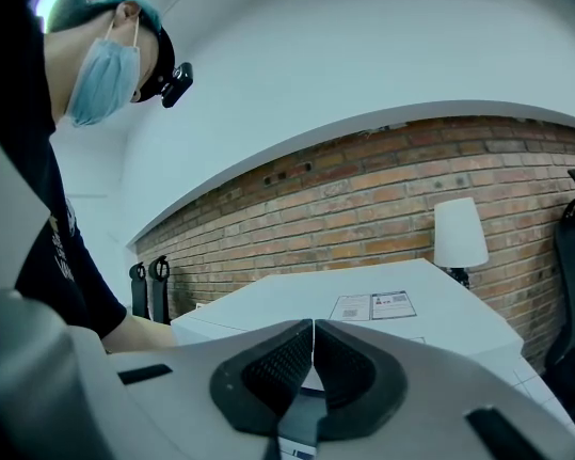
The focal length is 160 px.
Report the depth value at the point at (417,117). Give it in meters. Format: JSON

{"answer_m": 0.365}

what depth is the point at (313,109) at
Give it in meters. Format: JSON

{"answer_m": 0.457}

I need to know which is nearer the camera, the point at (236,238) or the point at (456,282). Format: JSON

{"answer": "point at (456,282)"}

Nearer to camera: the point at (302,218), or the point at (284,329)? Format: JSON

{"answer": "point at (284,329)"}

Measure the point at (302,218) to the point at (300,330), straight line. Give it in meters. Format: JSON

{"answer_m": 0.562}

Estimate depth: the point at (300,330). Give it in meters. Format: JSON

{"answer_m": 0.087}

